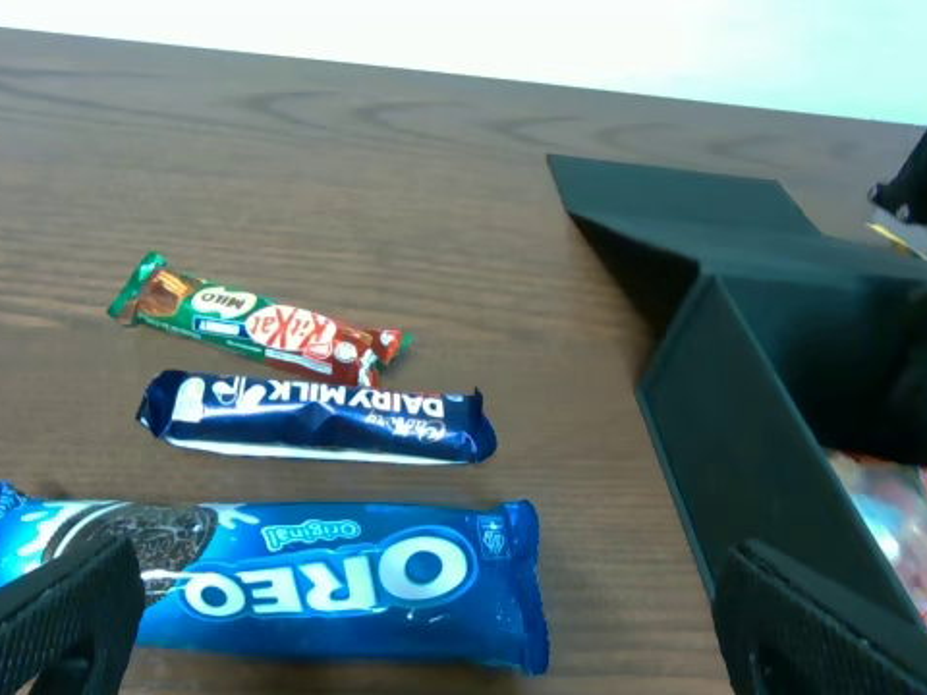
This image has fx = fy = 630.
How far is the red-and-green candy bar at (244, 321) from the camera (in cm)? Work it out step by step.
Physical span ≈ 12.9 cm
Opposite edges: (126, 284), (380, 365)
Span in pixels = sqrt((380 - 126)^2 + (365 - 284)^2) = 267 px
Depth = focal length * physical span / span in pixels = 630 * 12.9 / 267 = 30.4 cm
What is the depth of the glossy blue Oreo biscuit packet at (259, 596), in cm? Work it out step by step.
Physical span ≈ 4.5 cm
Opposite edges: (258, 656), (263, 505)
Span in pixels = sqrt((263 - 258)^2 + (656 - 505)^2) = 151 px
Depth = focal length * physical span / span in pixels = 630 * 4.5 / 151 = 18.8 cm
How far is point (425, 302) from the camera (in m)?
0.35
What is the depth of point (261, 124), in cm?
46.0
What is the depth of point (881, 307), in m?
0.26
